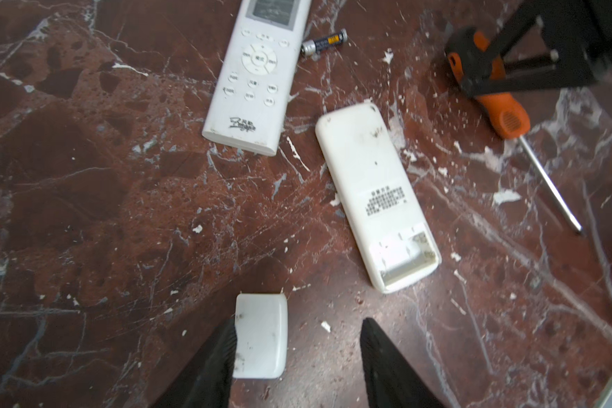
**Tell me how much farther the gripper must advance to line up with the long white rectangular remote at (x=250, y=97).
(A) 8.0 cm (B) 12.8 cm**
B

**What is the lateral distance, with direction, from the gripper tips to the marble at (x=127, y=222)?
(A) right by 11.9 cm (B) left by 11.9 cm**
B

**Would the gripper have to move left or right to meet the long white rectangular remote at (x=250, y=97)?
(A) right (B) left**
B

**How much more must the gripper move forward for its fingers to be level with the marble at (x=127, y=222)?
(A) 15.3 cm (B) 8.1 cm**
B

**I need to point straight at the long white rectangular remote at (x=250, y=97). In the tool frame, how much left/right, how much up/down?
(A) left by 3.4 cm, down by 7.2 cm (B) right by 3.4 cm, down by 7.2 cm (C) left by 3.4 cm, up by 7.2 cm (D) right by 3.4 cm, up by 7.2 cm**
C

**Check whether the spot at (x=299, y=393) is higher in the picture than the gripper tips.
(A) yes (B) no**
B

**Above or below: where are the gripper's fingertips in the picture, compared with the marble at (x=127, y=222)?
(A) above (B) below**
B

